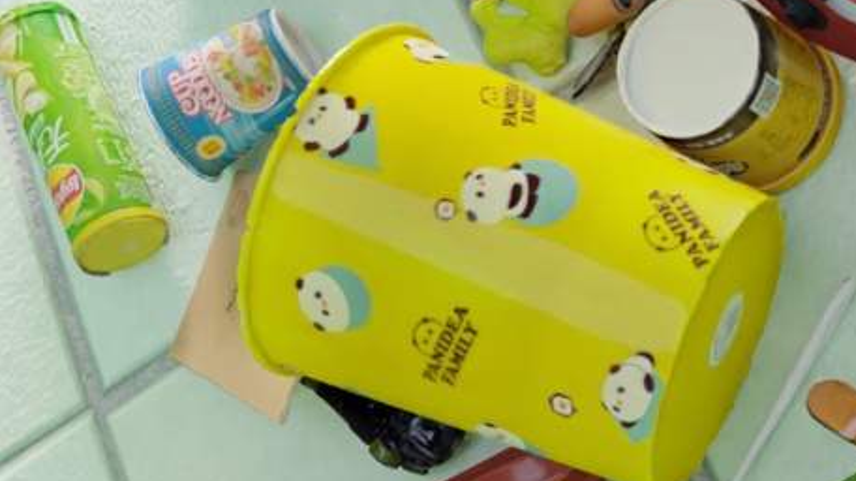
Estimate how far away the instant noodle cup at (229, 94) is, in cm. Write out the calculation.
Edge pixels: (159, 131), (317, 53)
Actual size ~ 12.6 cm
Apparent size = sqrt((317 - 159)**2 + (131 - 53)**2) = 176 px
Focal length ~ 1720 px
Depth = focal length * actual size / apparent size = 1720 * 12.6 / 176 = 123.1 cm
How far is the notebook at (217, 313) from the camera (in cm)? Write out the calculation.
Edge pixels: (236, 173), (284, 421)
Actual size ~ 17.1 cm
Apparent size = sqrt((284 - 236)**2 + (421 - 173)**2) = 253 px
Depth = focal length * actual size / apparent size = 1720 * 17.1 / 253 = 116.3 cm
